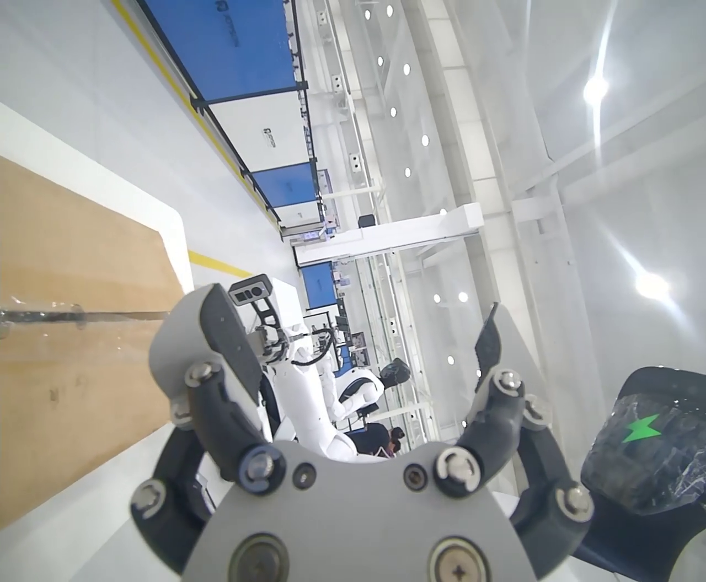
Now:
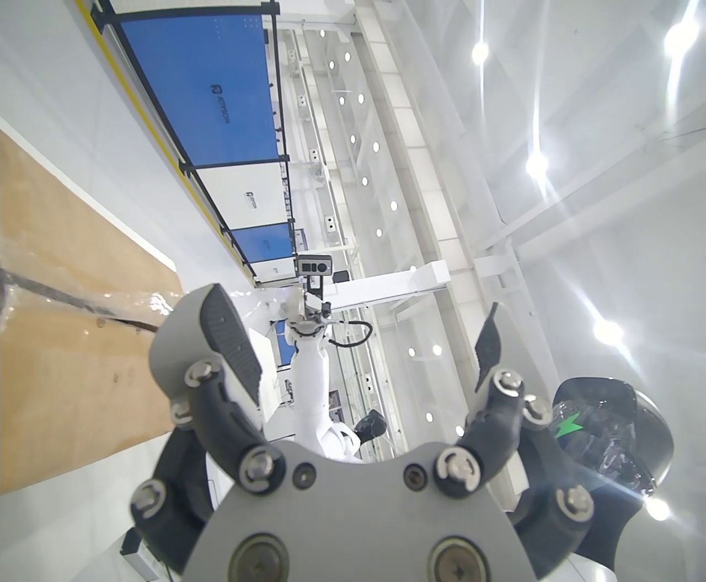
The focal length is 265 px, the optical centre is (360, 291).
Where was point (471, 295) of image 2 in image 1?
[505, 241]
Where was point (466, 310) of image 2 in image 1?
[498, 257]
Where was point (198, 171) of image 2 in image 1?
[212, 106]
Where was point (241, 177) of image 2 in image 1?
[258, 111]
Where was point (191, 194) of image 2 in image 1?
[206, 134]
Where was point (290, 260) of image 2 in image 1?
[314, 204]
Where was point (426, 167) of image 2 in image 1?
[465, 93]
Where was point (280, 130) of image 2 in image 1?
[297, 54]
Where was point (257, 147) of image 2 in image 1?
[273, 76]
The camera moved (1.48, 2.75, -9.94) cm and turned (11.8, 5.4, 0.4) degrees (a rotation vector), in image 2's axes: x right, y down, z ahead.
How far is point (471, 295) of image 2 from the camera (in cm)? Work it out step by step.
In image 1: (505, 241)
Lens distortion: small
Corrected for the turn = (505, 241) rotated by (-11.8, -5.4, -0.4) degrees = (472, 296)
Disparity in x = 472 − 471 = 1 px, too small to triangulate
Estimated depth ≈ 653.2 cm
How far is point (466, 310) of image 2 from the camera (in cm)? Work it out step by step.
In image 1: (498, 257)
Lens distortion: small
Corrected for the turn = (498, 257) rotated by (-11.8, -5.4, -0.4) degrees = (467, 311)
Disparity in x = 467 − 466 = 1 px, too small to triangulate
Estimated depth ≈ 643.8 cm
